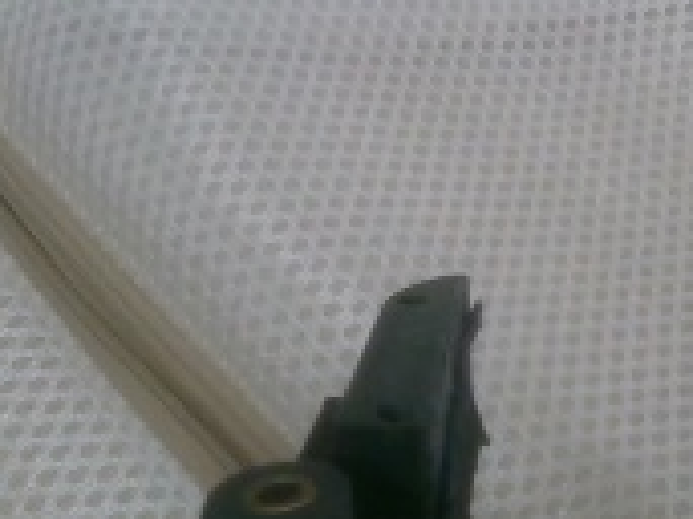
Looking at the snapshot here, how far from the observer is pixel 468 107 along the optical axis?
0.640 ft

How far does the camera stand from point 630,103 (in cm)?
18.9

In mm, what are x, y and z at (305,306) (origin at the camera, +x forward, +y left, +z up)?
(171, 7, -9)

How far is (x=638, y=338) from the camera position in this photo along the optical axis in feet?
0.53

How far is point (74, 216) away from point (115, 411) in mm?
44

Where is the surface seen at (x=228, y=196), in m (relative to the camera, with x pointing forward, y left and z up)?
(0.182, 0.022, 0.012)

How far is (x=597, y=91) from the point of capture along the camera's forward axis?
0.19 meters

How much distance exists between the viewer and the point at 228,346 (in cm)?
17.3

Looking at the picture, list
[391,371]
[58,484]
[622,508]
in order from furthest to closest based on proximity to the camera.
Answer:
[58,484], [622,508], [391,371]

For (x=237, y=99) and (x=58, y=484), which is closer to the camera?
(x=58, y=484)

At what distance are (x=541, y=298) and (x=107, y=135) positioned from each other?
95 millimetres

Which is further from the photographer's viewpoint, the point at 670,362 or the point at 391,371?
the point at 670,362

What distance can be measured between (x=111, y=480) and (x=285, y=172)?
2.69 inches

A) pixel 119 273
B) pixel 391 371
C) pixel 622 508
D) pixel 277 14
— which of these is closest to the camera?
pixel 391 371

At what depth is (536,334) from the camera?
0.544 ft

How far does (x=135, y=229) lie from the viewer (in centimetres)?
18.6

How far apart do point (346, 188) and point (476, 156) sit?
0.03m

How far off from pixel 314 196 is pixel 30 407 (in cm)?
6.5

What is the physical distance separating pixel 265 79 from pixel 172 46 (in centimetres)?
2.1

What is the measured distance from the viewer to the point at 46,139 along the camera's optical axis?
0.657 ft

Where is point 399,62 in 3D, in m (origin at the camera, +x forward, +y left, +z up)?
(0.201, -0.012, 0.044)

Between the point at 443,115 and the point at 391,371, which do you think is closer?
the point at 391,371

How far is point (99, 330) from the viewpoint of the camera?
0.599 feet
